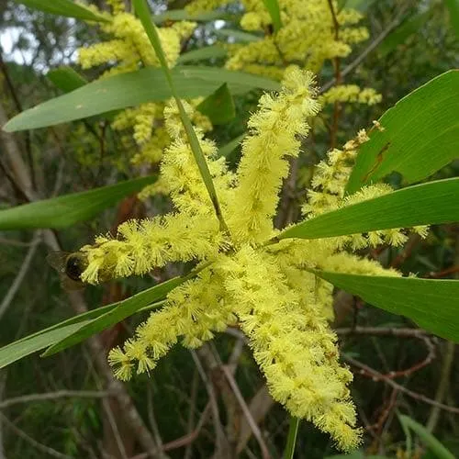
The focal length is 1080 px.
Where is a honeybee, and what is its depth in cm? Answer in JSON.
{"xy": [69, 268], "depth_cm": 19.9}
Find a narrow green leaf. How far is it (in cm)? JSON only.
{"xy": [135, 93], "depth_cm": 28.1}
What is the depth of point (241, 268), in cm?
19.3
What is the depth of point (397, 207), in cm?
18.4
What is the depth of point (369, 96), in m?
0.325
